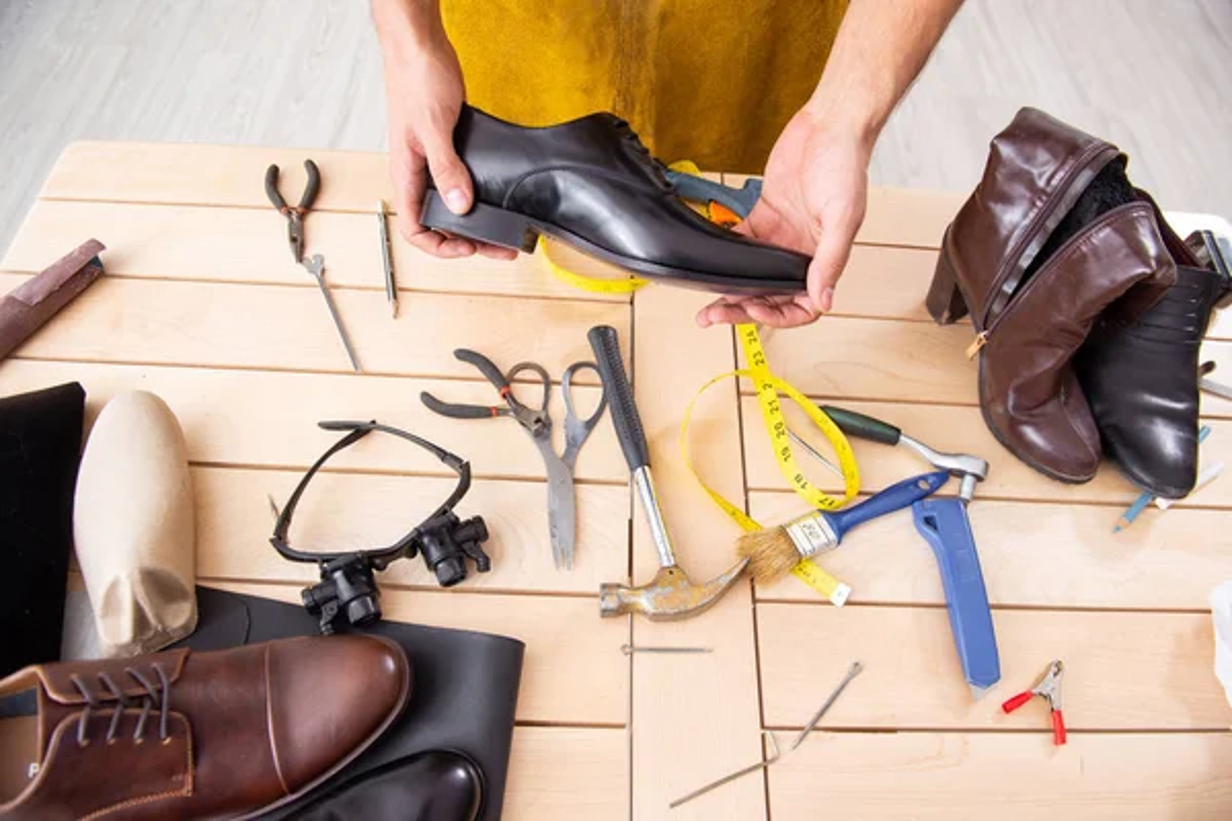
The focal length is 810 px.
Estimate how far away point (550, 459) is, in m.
1.08
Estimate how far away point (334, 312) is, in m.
1.19
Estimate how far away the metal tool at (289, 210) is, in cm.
126.8
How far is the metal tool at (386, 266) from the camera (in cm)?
122.7
